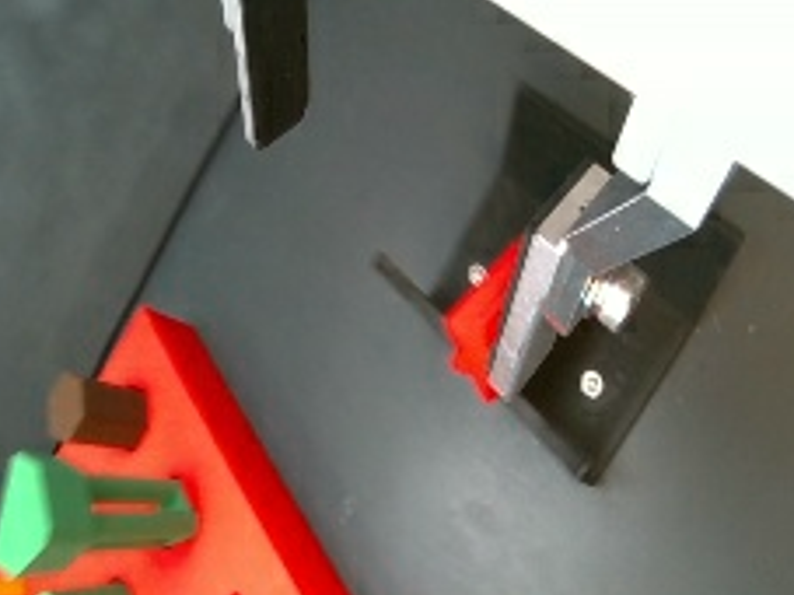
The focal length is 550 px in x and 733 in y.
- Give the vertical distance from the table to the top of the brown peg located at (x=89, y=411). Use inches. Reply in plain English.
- It reaches 3.9 in.
